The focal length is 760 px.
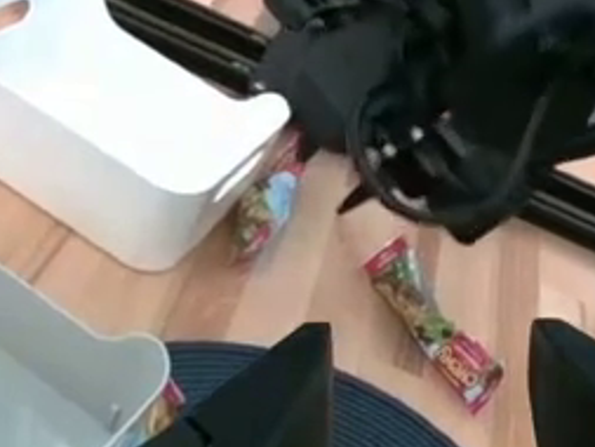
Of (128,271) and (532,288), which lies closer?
(128,271)

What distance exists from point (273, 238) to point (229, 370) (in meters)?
0.121

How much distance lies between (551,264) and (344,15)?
335 mm

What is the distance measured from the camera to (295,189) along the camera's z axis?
0.584 m

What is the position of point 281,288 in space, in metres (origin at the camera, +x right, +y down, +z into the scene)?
(-0.010, 0.043, 0.515)

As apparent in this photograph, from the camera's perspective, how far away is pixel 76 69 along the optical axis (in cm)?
58.3

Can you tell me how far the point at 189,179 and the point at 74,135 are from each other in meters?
0.133

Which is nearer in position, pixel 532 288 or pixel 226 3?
pixel 532 288

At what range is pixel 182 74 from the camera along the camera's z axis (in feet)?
1.829

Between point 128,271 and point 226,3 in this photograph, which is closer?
point 128,271

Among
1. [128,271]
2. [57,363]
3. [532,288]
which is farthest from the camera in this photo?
[532,288]

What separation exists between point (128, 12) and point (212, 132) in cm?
17.1

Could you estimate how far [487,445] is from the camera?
0.478 m

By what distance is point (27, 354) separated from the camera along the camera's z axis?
0.401m

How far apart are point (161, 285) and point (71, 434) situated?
118mm

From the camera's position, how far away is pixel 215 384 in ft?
1.459

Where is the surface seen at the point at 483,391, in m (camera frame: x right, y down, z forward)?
(0.124, 0.111, 0.494)

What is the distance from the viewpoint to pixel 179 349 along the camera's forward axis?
1.485ft

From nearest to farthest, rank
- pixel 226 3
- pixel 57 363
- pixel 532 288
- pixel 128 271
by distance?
pixel 57 363, pixel 128 271, pixel 532 288, pixel 226 3

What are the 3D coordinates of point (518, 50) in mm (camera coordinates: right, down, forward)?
(83, -65, 278)

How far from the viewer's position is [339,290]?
532mm

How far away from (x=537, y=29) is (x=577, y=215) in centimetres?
44.6

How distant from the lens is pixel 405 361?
507 mm
